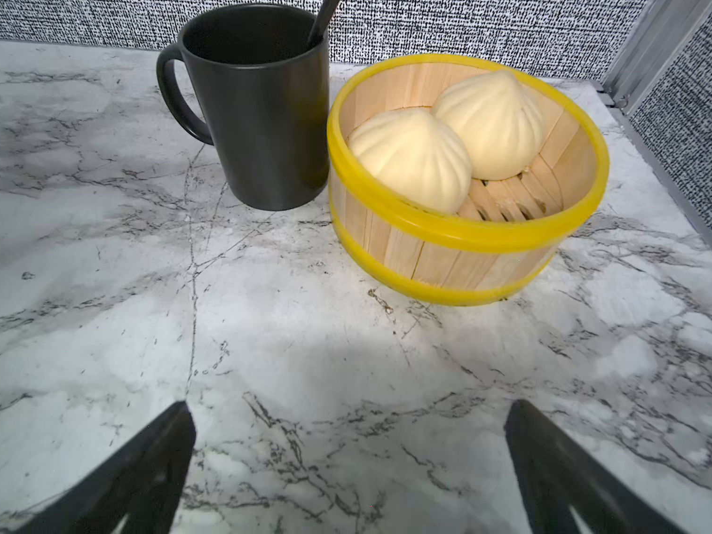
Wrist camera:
The horizontal offset in the image from the tool tip to the yellow-rimmed wooden steamer basket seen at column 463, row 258 is five centimetres to the right.
The left-right offset of the black mug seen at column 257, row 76 with respect to the end effector is five centimetres to the left.
Moving straight along its axis, the tool tip reaches the level of the yellow-rimmed wooden steamer basket after seven centimetres.
Depth-wise, along the approach, the black mug lies in front of the fingers by eleven centimetres.
